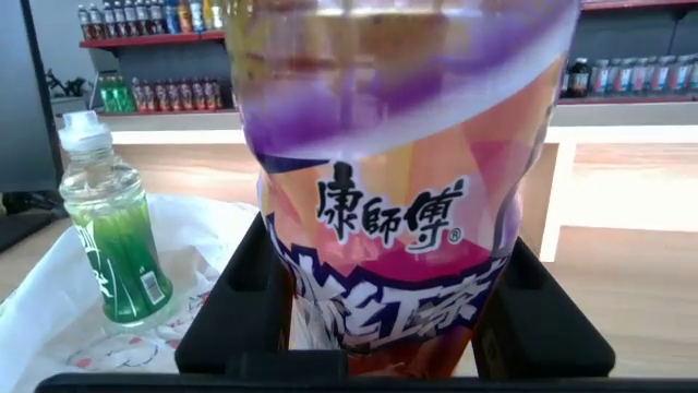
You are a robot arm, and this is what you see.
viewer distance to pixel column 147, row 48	2.165 m
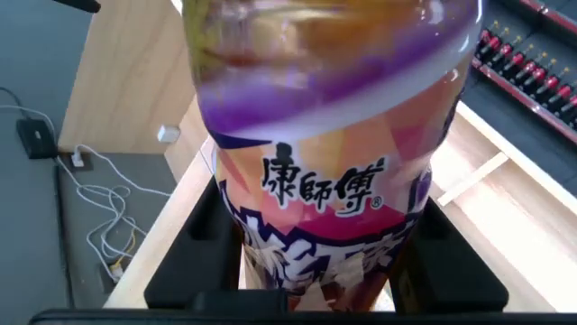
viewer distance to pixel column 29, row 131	1.350 m
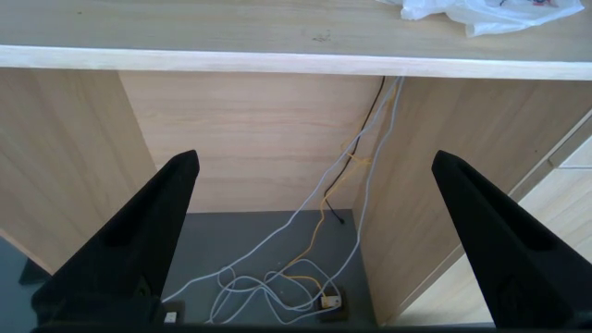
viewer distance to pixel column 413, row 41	0.330 m
